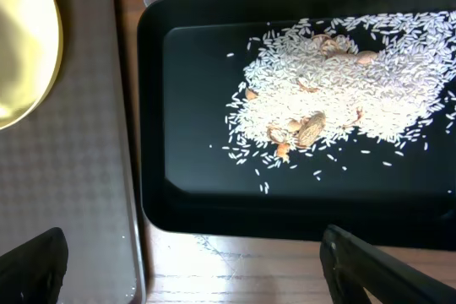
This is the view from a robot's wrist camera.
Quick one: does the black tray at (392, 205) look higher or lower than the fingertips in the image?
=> higher
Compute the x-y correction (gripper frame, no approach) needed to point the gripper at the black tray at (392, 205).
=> right 17.4 cm and down 6.9 cm
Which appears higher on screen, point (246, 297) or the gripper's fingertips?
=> the gripper's fingertips
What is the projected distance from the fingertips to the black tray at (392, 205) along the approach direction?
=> 12.2 cm
